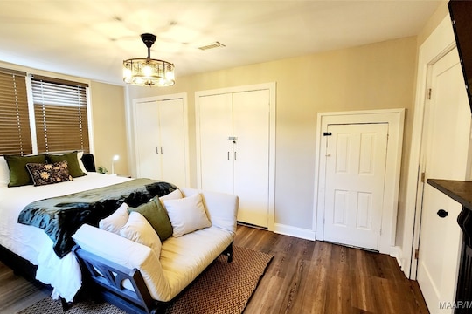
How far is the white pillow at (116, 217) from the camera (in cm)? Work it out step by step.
Endpoints: (124, 202), (108, 231)
True size ≈ 25.9 cm
Apparent size = √((124 - 108)² + (231 - 202)²) = 33 px
Focal length ≈ 240 px
Depth = focal length · true size / apparent size = 240 · 25.9 / 33 = 188.4 cm
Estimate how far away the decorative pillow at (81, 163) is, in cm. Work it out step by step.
Endpoints: (79, 151), (85, 174)
True size ≈ 36.9 cm
Apparent size = √((85 - 79)² + (174 - 151)²) = 24 px
Depth = focal length · true size / apparent size = 240 · 36.9 / 24 = 369.0 cm
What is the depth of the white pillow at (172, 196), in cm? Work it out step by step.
Endpoints: (161, 202), (182, 192)
True size ≈ 24.5 cm
Apparent size = √((182 - 161)² + (202 - 192)²) = 23 px
Depth = focal length · true size / apparent size = 240 · 24.5 / 23 = 255.7 cm
